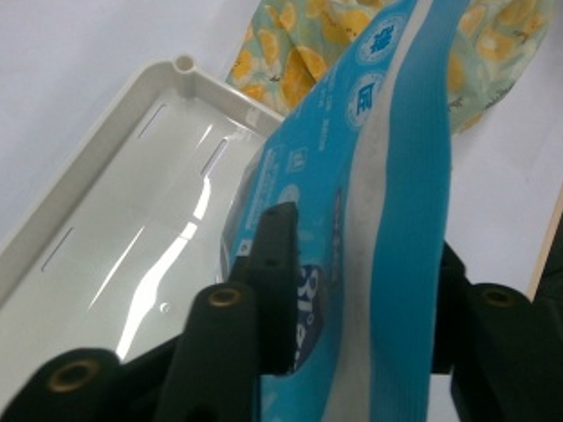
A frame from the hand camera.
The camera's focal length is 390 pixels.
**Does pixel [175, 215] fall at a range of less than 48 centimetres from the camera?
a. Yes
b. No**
a. Yes

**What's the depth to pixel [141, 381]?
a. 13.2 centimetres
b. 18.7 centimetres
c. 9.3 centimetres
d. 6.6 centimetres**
d. 6.6 centimetres

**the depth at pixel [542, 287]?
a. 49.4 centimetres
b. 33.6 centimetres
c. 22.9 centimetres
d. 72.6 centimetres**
a. 49.4 centimetres

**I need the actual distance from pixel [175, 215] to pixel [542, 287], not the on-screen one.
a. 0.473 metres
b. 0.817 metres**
a. 0.473 metres

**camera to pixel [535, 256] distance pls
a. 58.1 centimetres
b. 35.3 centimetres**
b. 35.3 centimetres

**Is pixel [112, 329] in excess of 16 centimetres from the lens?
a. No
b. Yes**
b. Yes

